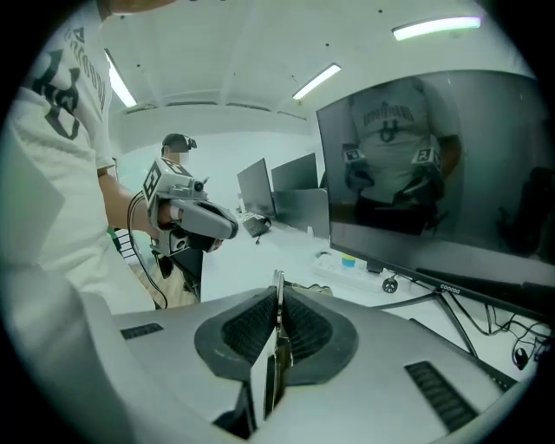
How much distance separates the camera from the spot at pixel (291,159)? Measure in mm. ~3585 millimetres
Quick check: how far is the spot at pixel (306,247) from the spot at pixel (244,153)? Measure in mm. ~3139 millimetres
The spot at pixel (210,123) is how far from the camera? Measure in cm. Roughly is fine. ~251 centimetres
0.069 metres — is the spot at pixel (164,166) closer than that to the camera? no
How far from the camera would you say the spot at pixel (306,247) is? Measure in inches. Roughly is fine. ~24 inches
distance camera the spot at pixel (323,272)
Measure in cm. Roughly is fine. ~40 centimetres
